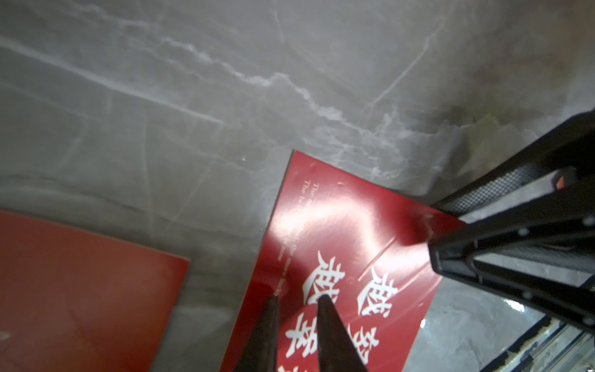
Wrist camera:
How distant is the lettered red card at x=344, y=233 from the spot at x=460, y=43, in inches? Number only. 4
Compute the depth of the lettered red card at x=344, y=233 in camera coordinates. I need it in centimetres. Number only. 10
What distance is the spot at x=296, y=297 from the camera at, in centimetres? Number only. 10
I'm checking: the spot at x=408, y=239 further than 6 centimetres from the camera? Yes.
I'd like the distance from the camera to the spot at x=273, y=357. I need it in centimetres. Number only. 8
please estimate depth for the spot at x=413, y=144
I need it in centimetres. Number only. 11
